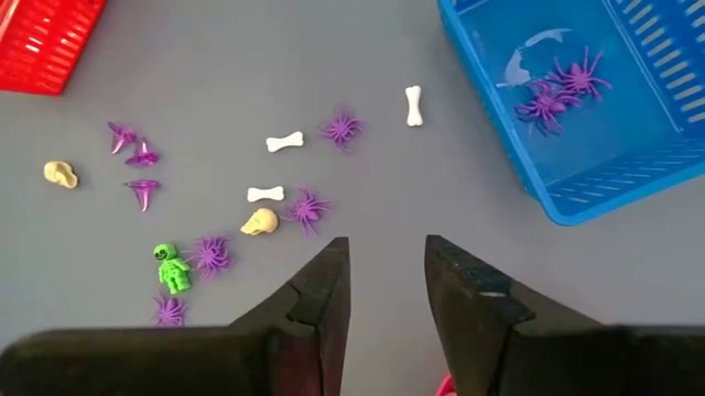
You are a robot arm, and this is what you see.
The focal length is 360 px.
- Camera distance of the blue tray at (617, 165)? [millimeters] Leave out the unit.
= 195
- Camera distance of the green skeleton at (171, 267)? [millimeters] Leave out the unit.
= 239
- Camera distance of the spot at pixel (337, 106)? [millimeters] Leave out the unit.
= 235
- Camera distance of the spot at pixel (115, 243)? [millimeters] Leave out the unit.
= 259
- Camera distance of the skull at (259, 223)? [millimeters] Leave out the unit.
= 228
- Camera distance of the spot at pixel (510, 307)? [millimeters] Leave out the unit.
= 65
